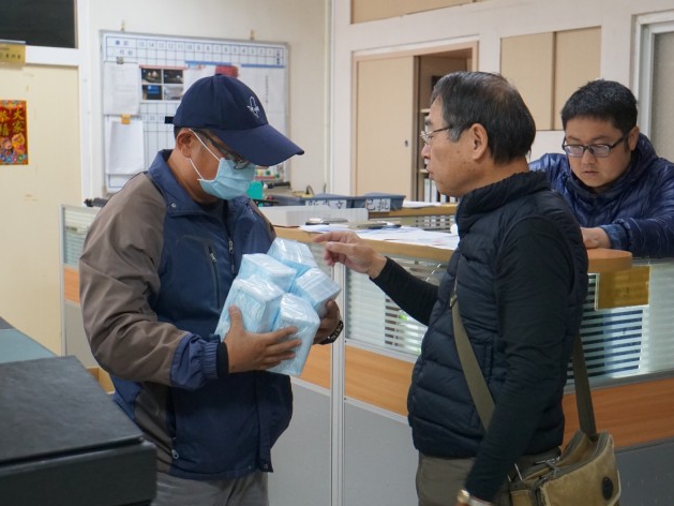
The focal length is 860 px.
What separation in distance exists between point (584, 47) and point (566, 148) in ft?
9.15

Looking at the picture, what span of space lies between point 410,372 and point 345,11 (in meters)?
4.64

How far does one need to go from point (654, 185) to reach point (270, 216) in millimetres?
1363

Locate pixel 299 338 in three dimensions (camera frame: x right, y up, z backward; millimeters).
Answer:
(-66, -151, -1524)

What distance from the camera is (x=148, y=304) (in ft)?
4.98

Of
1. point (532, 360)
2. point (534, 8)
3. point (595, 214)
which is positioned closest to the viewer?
point (532, 360)

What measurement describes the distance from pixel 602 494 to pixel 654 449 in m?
0.79

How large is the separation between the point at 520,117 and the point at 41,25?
185 inches

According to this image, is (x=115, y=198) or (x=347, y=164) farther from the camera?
(x=347, y=164)

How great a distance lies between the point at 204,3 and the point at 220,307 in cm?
487

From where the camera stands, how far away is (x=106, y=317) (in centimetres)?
144

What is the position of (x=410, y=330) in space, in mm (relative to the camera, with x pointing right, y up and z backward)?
(198, -208, -2293)

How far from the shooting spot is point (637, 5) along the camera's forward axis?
4386 mm

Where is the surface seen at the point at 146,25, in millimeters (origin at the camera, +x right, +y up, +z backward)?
(-1289, 1539, -5821)

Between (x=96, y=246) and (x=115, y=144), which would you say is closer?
(x=96, y=246)

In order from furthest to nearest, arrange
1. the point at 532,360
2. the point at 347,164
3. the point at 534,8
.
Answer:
the point at 347,164 > the point at 534,8 > the point at 532,360

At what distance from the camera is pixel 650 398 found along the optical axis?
2.23m

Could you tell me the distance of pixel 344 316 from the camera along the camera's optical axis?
2.56 metres

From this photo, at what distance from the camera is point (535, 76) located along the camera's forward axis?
498cm

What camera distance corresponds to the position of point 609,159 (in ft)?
6.92

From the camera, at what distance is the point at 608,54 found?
4552 mm

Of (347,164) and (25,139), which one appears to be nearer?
(25,139)

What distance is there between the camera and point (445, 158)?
1.51 meters
